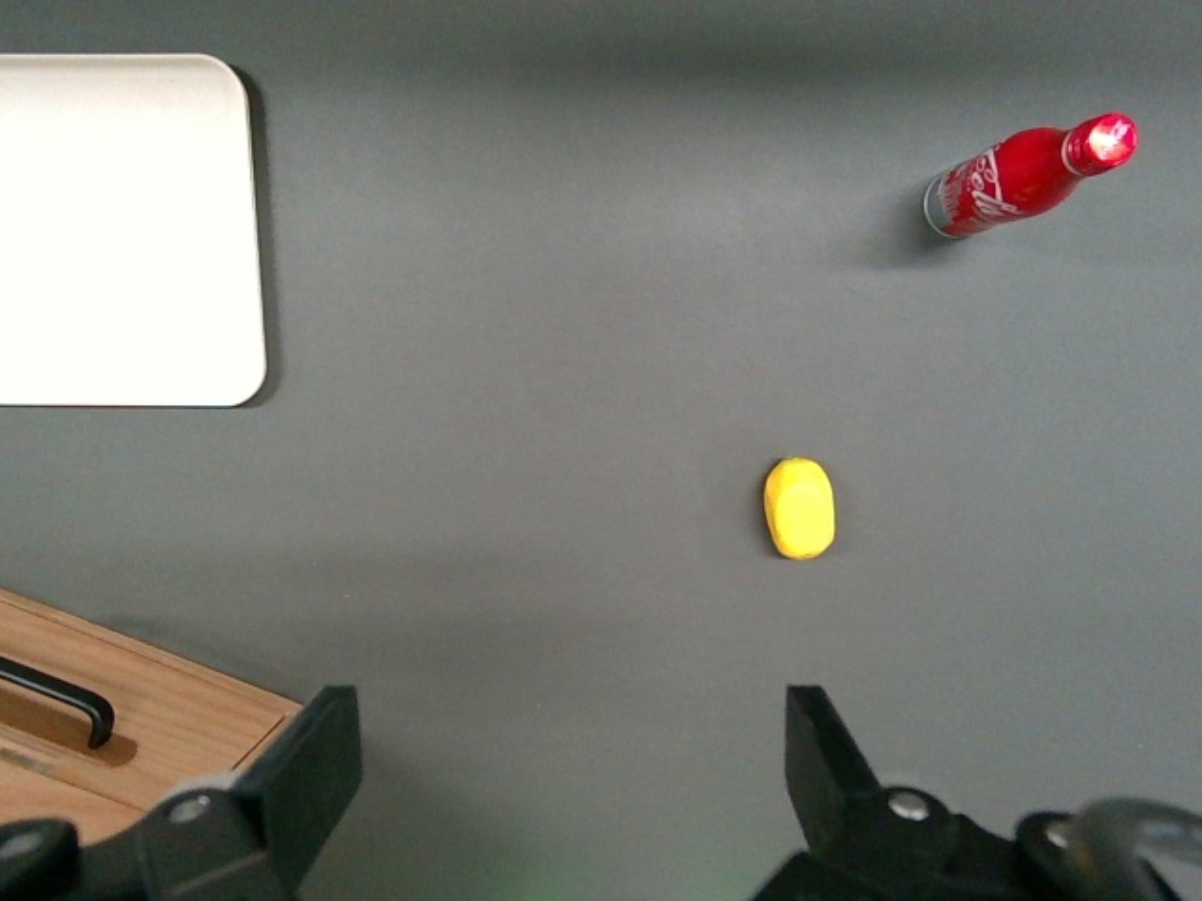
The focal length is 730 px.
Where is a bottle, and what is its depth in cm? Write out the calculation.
Position in the image: (1028, 173)
Opposite edges: (1012, 135), (1049, 209)
Apparent span = sqrt((1049 - 1012)**2 + (209 - 135)**2) = 83 px
Actual span ~ 5.0 cm
Depth = focal length * actual span / apparent span = 730 * 5.0 / 83 = 44.0 cm
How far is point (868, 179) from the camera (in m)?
0.548
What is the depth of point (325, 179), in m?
0.556
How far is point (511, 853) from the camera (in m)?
0.641
